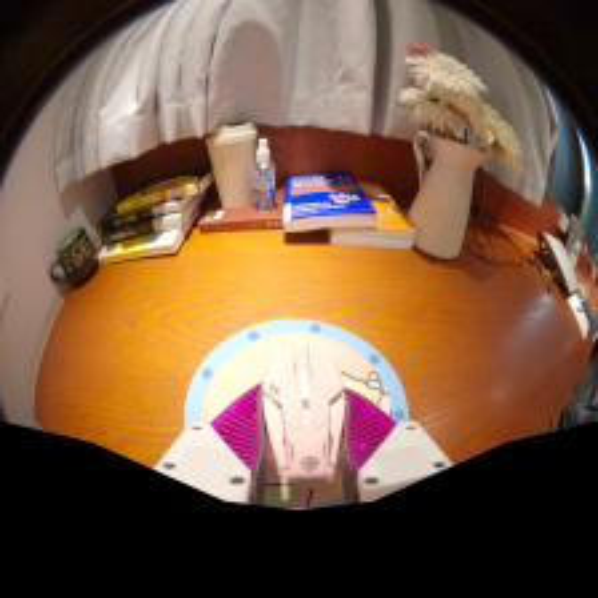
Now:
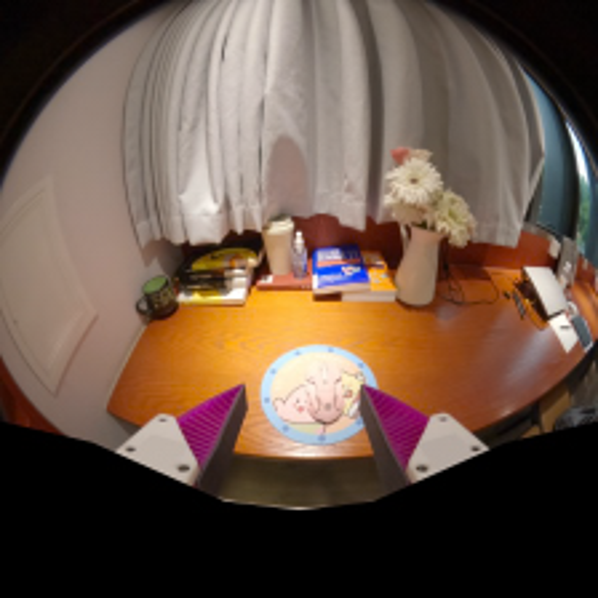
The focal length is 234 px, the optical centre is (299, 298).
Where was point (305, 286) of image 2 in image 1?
[272, 223]
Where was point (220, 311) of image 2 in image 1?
[143, 266]
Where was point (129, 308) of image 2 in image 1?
[43, 276]
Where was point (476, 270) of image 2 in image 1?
[495, 228]
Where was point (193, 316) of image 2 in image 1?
[112, 278]
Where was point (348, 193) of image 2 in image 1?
[344, 83]
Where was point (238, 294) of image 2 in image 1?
[169, 239]
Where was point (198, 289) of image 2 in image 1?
[122, 239]
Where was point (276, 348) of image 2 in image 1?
[216, 326]
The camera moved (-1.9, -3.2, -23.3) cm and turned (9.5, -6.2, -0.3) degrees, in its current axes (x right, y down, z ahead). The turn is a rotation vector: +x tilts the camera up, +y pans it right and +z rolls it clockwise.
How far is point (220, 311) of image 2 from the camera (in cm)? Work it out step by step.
Match in image 1: (143, 266)
Lens distortion: too large to triangulate
Depth by eye ≈ 60.4 cm
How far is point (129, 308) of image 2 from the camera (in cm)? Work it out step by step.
Match in image 1: (43, 276)
Lens distortion: too large to triangulate
Depth by eye ≈ 49.9 cm
